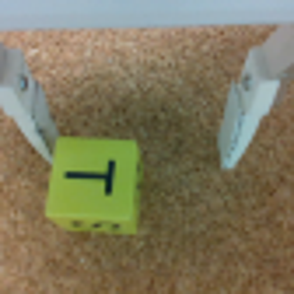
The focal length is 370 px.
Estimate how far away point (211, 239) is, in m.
0.17
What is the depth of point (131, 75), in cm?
20.5
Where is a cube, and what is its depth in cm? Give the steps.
Position in the image: (92, 187)
Opposite edges: (52, 181), (139, 188)
Size in the image = √((139 − 52)² + (188 − 181)²) = 87 px
Physical size ≈ 3.5 cm
Depth = focal length × physical size ÷ size in the image = 370 × 3.5 ÷ 87 = 14.9 cm
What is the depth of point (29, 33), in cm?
21.5
